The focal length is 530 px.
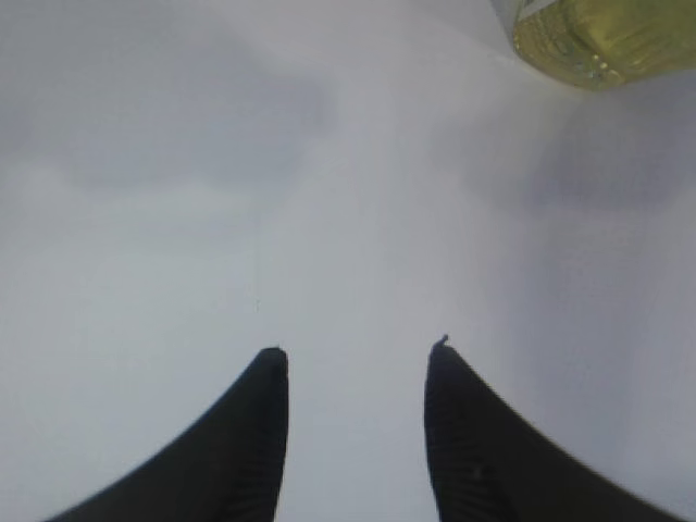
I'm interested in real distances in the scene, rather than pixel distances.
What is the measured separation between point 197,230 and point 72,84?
0.085m

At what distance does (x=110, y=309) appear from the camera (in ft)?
0.856

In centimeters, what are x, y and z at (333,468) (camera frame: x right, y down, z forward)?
(-0.8, 11.8, 28.2)

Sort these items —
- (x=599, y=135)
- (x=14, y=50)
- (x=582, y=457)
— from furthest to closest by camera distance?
(x=582, y=457) > (x=599, y=135) > (x=14, y=50)

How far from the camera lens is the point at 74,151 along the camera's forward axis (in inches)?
9.78

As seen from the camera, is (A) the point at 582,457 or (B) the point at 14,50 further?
(A) the point at 582,457

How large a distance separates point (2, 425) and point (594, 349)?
0.302 m

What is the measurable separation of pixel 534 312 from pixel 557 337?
1.9cm

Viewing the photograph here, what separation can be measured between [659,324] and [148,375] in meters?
0.265

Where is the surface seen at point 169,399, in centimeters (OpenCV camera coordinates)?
(-9.0, 7.8, 27.0)

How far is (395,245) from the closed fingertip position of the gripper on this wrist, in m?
0.151

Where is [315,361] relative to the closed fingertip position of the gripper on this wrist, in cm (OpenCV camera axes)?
(-1.9, 2.8, 15.2)

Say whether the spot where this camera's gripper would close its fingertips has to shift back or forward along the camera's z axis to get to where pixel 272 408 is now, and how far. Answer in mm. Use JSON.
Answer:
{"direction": "back", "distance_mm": 22}

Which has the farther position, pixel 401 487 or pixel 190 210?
pixel 401 487

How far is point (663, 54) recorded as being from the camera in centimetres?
19.6

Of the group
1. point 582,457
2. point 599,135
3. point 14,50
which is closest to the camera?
point 14,50

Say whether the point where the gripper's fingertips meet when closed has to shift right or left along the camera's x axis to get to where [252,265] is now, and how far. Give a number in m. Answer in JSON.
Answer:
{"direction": "left", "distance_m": 0.049}

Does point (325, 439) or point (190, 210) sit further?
point (325, 439)

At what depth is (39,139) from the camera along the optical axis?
0.247 meters

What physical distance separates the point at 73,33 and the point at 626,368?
1.041 ft

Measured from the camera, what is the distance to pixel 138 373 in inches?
10.50

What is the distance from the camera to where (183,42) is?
0.245 metres

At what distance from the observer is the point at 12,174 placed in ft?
0.813

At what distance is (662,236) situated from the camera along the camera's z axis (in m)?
0.278

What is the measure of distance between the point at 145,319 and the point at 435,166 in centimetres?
16.0

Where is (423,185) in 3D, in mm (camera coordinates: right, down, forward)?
(37, -29, 263)

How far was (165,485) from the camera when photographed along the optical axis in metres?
0.069
